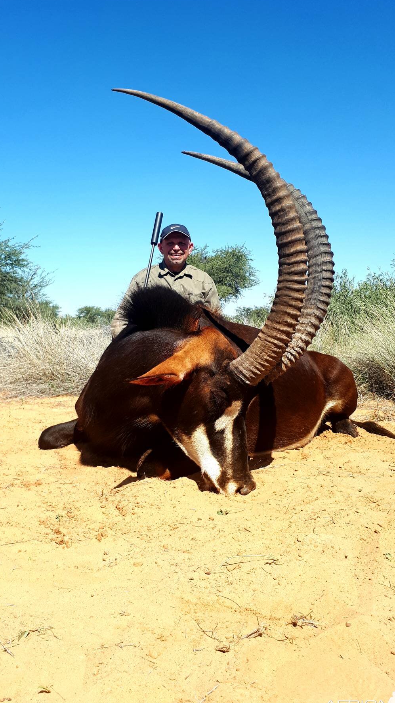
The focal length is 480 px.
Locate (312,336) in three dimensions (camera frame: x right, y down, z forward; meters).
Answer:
(0.96, -0.12, 4.00)

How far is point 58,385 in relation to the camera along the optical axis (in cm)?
907

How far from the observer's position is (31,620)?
6.82 ft

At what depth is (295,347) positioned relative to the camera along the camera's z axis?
12.4ft

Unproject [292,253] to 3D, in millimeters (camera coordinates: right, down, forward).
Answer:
(645, -664, 3242)

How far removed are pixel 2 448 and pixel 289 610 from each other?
12.4 ft

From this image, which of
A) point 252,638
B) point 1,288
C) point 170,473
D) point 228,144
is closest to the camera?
point 252,638

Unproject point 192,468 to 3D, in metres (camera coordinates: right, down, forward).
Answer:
(-0.04, 0.90, 3.74)

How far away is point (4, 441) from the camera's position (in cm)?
537

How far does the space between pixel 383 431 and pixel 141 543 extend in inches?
145

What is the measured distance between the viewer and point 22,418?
6.71 meters

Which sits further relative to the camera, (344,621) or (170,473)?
(170,473)

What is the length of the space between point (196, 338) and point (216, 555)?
1.56 meters

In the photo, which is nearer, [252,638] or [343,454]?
[252,638]

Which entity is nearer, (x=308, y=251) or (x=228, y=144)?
(x=228, y=144)

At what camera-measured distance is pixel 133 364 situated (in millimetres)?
3714

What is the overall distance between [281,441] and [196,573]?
2.58 meters

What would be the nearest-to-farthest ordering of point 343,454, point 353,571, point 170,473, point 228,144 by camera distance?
point 353,571 → point 228,144 → point 170,473 → point 343,454

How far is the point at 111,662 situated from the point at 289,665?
67 centimetres

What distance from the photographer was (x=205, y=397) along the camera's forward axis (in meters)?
3.28

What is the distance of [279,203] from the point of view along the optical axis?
3157 millimetres

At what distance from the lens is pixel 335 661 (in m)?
1.83

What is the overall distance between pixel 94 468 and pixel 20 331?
25.5ft
